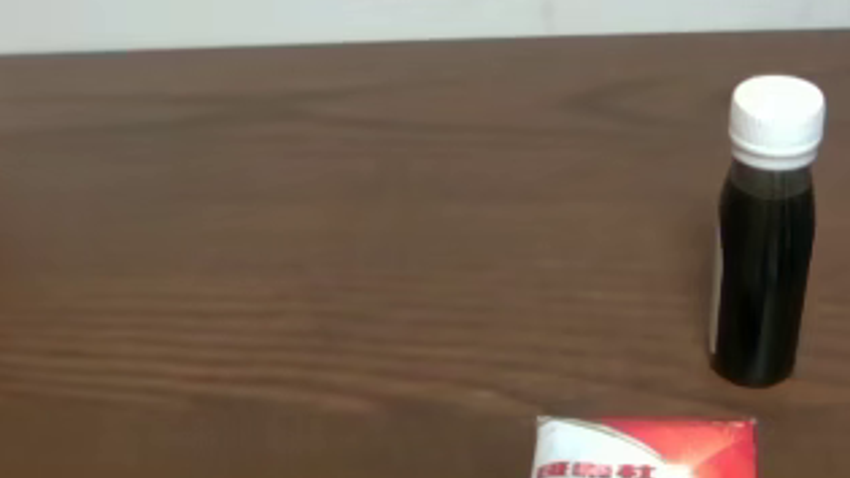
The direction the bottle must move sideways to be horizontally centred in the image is left.
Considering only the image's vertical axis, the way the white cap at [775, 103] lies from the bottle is up.
